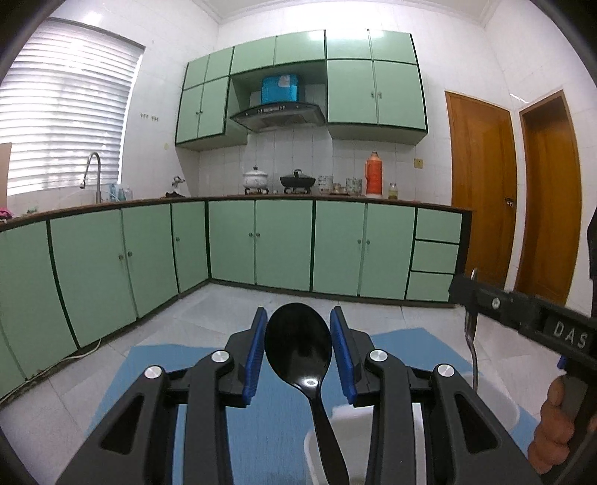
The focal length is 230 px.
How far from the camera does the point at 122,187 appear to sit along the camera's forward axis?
55.16 inches

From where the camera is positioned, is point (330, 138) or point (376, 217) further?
point (330, 138)

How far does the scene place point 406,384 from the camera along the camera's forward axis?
0.207ft

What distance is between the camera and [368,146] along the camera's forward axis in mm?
1864

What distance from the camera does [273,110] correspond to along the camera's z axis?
158.5cm

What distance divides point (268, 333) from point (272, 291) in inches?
70.75

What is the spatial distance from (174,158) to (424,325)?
103.67 inches

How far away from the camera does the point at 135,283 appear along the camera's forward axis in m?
1.14

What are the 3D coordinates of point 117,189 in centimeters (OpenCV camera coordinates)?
(-143.2, -51.6, 133.8)

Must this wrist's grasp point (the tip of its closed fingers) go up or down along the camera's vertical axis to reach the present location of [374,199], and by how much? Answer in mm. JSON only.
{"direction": "up", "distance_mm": 412}

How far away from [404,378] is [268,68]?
2.24m

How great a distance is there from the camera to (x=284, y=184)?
182.9 cm

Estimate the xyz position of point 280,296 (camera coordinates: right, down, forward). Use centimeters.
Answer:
(-14.8, 32.9, 180.5)

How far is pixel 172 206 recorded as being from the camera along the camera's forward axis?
4.699 ft

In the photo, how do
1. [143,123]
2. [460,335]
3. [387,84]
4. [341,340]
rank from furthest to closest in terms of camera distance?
[143,123], [387,84], [460,335], [341,340]

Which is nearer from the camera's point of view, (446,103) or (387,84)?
(387,84)

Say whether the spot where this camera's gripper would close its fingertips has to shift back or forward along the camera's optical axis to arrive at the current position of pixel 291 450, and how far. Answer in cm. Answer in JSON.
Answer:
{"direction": "forward", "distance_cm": 4.5}

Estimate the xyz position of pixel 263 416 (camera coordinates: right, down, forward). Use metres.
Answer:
(-0.041, 0.193, 0.221)

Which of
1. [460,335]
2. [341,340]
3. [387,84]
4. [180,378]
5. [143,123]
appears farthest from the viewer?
[143,123]

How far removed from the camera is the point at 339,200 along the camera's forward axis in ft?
5.06

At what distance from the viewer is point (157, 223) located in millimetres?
1310

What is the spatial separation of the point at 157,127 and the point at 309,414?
7.825 feet

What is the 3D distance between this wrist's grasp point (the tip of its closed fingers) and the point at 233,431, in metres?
0.19

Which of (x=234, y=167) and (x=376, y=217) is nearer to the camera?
(x=376, y=217)

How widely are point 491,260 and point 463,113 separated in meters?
1.52

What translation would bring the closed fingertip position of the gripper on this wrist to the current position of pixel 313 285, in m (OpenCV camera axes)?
(0.117, 0.204, 1.610)

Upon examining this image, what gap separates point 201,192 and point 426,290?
2456 mm
